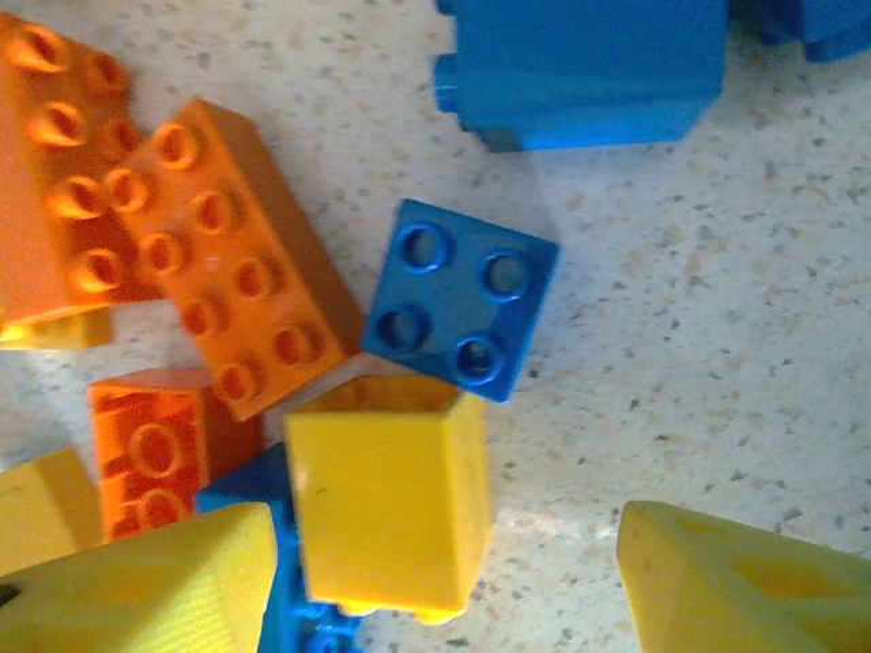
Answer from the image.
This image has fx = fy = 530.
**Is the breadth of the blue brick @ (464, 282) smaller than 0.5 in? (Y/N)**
N

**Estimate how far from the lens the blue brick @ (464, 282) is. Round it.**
About 4 in

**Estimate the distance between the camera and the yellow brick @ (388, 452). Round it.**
About 4 in

